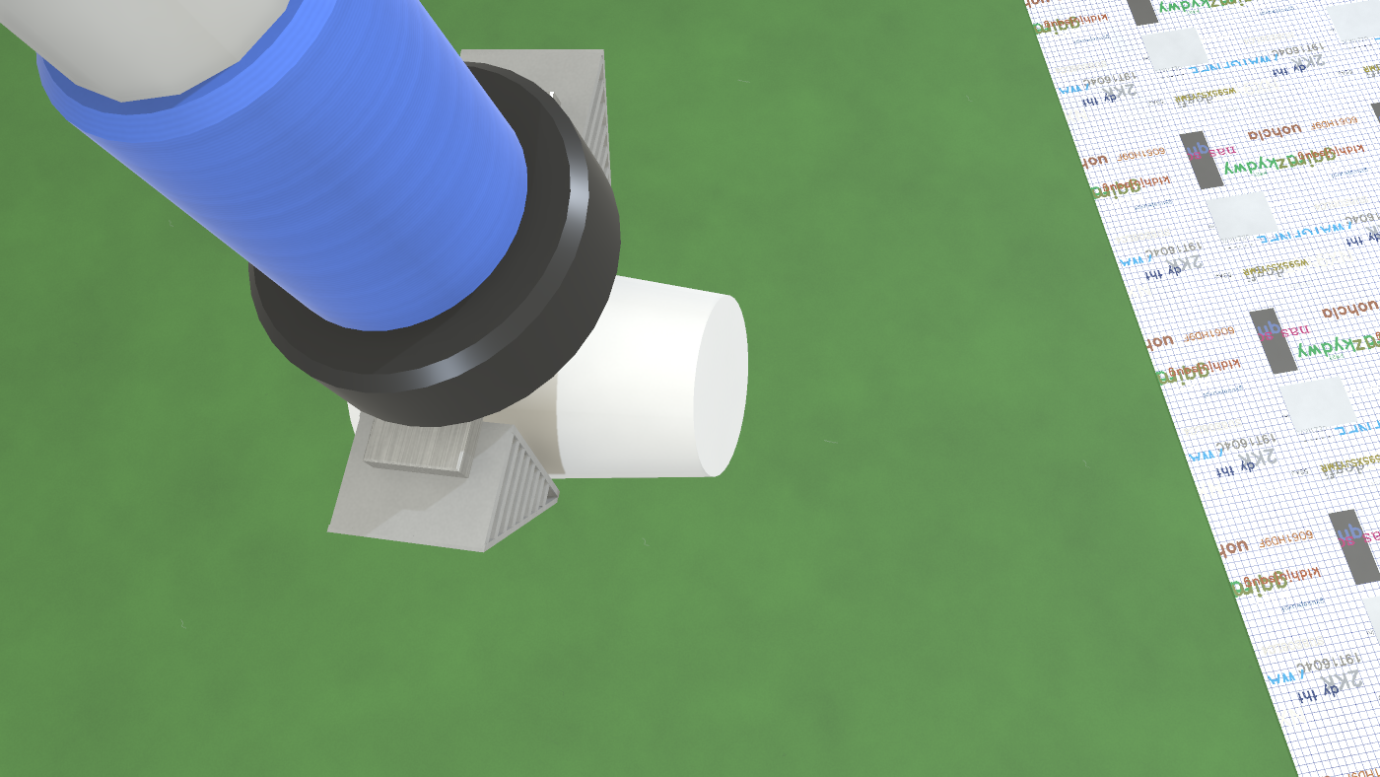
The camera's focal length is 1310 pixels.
<question>How much further from the lens than point (310,618) is point (1175,123)?
1: 0.542 m 2: 0.765 m 3: 0.384 m 4: 1.080 m</question>
<answer>4</answer>
<question>How much further from the lens than point (484,65) is point (269,586)?
1: 0.661 m 2: 2.744 m 3: 1.346 m 4: 0.324 m</question>
<answer>4</answer>
<question>How much further from the lens than point (563,444) is point (1204,724)?
1: 0.250 m 2: 0.148 m</question>
<answer>1</answer>
<question>Where along the depth axis is point (172,150), counting from the camera?
1: 0.201 m 2: 0.412 m</question>
<answer>1</answer>
